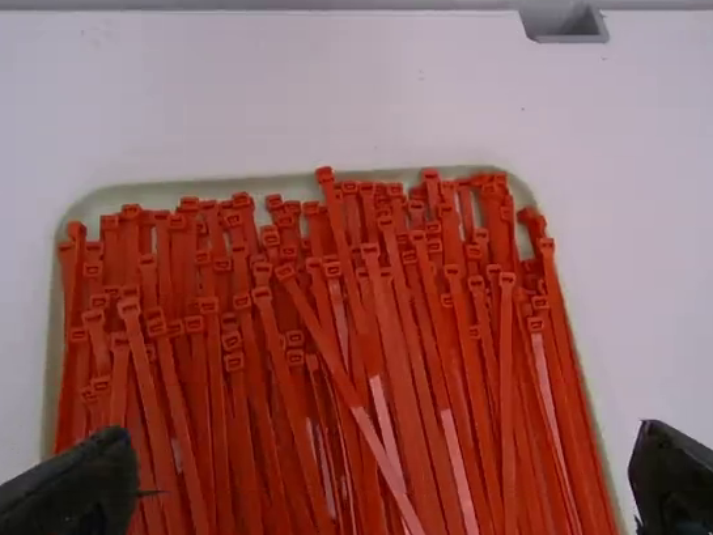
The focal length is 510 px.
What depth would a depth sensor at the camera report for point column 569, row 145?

Around 33.1 centimeters.

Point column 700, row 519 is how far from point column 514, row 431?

Around 18.7 centimeters.

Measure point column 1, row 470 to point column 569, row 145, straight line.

Around 35.6 centimeters.

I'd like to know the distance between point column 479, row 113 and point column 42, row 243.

Around 26.6 centimeters.

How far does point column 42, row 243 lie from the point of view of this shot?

Around 26.7 centimeters.

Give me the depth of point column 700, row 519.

Around 7.3 centimeters.

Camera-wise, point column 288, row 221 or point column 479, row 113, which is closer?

Point column 288, row 221.

